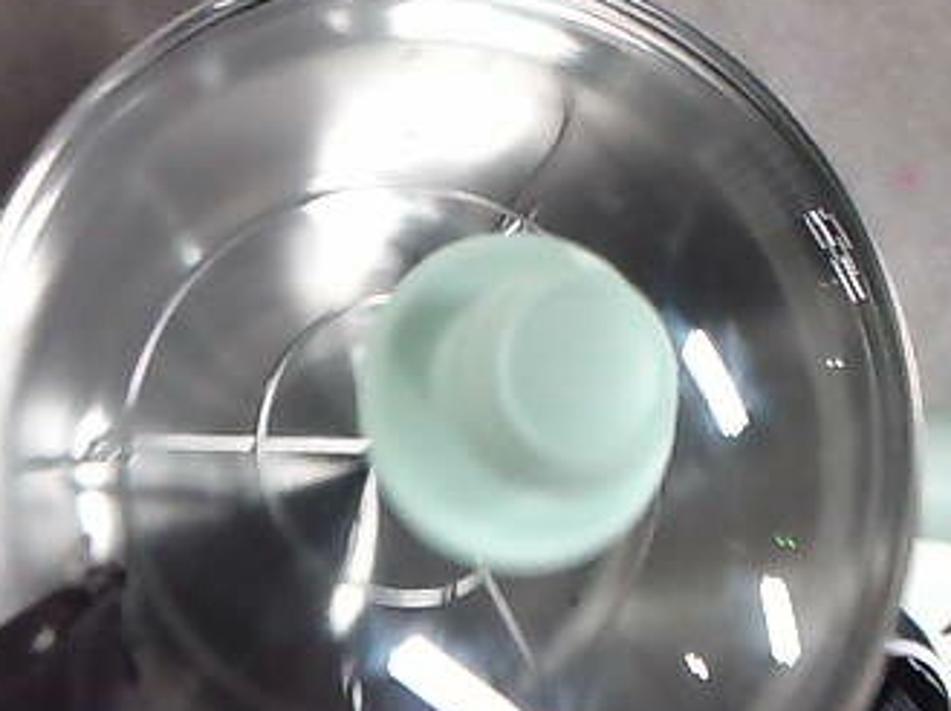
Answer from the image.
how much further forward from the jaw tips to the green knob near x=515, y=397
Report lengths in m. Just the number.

0.047

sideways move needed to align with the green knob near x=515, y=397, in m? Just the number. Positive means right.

-0.007

